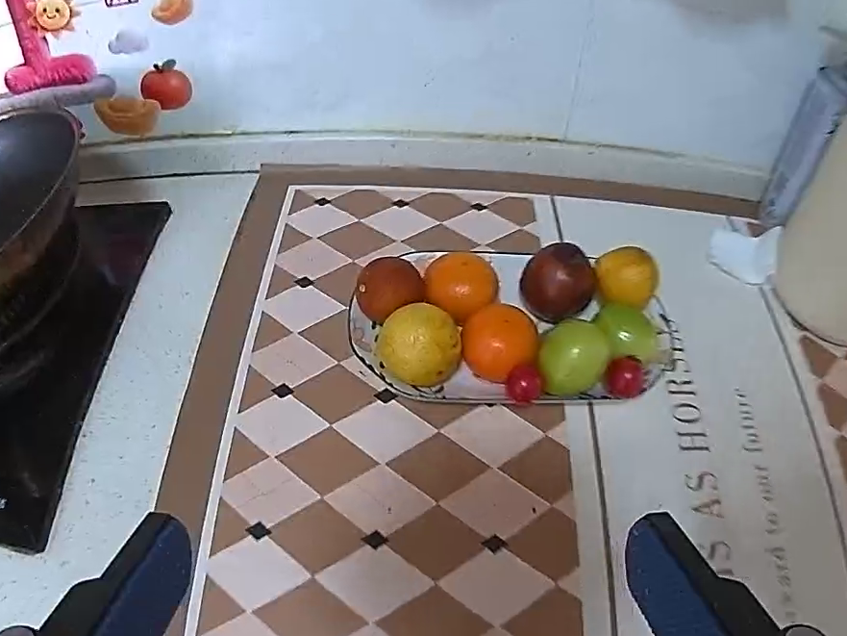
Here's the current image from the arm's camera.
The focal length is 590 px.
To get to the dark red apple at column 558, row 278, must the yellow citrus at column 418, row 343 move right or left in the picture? Right.
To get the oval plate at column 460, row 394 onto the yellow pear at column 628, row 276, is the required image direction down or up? Up.
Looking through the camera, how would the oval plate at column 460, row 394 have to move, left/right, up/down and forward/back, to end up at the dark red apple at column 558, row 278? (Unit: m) Right by 0.08 metres, then up by 0.09 metres, then forward by 0.01 metres.
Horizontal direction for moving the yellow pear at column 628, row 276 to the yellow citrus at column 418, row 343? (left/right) Left.
